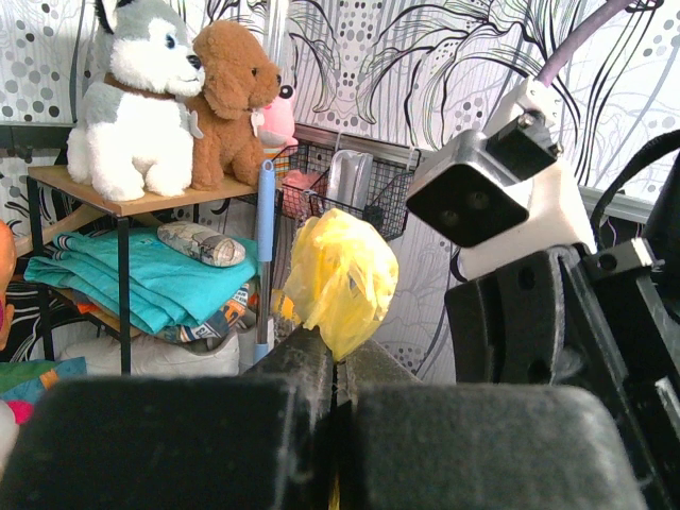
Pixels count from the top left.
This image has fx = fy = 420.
Need depth of the crumpled yellow tuft near (x=338, y=278) from the camera. Answer in cm.
10.1
Depth of the spot at pixel (x=23, y=283) from the viewer? Answer in cm.
60.1
How much distance separates the camera from the spot at pixel (x=75, y=277)? Answer in cm.
53.6
